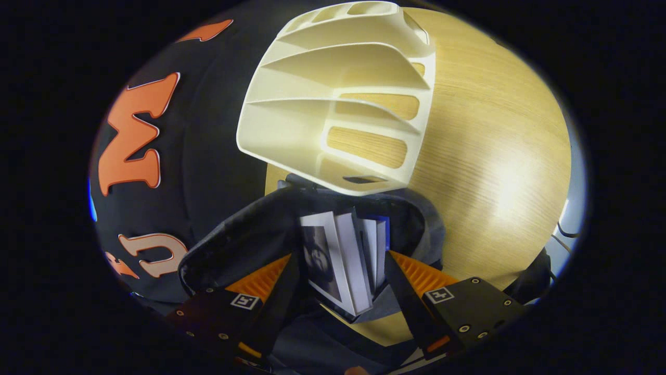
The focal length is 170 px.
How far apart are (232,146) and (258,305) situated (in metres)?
0.437

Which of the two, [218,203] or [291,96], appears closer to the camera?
[291,96]

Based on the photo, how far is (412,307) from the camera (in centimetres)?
6.9

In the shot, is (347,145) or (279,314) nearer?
(279,314)

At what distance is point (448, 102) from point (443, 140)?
72mm

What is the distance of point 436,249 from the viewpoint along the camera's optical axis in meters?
0.182

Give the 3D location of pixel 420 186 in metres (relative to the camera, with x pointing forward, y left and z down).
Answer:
(0.223, -0.128, -0.009)

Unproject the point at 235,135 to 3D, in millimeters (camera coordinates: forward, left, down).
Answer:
(365, 261, -169)

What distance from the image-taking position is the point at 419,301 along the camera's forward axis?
66mm

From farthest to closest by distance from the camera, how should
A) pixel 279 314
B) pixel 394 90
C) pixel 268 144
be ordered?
pixel 268 144 > pixel 394 90 > pixel 279 314

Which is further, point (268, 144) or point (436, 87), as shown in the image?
point (268, 144)

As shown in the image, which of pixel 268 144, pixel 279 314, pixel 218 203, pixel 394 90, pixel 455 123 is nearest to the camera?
pixel 279 314

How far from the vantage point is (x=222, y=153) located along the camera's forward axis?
1.170 feet

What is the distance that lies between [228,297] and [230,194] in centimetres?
44.0

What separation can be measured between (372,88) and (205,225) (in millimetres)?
582

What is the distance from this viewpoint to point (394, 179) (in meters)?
0.247

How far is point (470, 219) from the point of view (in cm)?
17.4

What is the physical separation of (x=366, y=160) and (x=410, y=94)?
0.158 meters

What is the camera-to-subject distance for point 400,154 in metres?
0.239

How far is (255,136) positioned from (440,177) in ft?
1.075

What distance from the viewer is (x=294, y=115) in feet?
1.016

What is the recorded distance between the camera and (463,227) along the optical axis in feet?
0.596

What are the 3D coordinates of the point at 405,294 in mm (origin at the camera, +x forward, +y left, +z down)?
(87, -49, 79)
